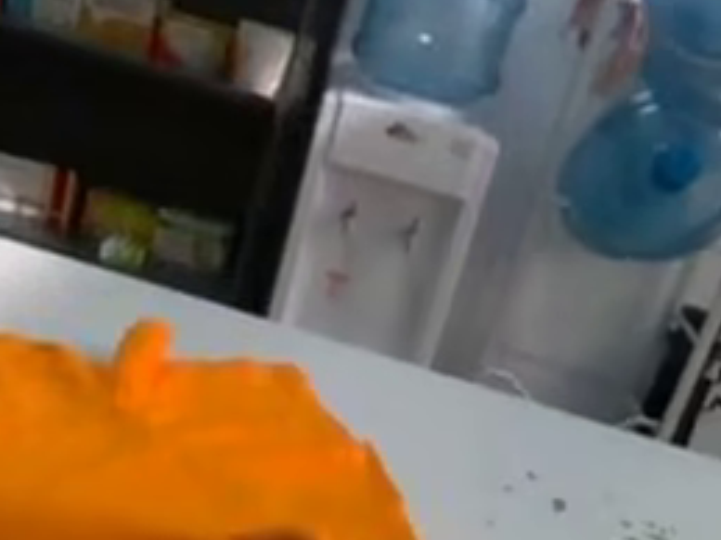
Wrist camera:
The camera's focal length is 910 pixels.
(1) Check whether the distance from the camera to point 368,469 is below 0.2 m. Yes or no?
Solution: No
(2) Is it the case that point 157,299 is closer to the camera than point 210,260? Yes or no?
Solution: Yes
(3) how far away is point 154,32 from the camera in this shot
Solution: About 1.79 m
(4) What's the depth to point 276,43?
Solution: About 1.64 m
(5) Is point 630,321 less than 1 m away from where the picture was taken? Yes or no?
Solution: No
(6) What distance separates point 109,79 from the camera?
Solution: About 1.88 m
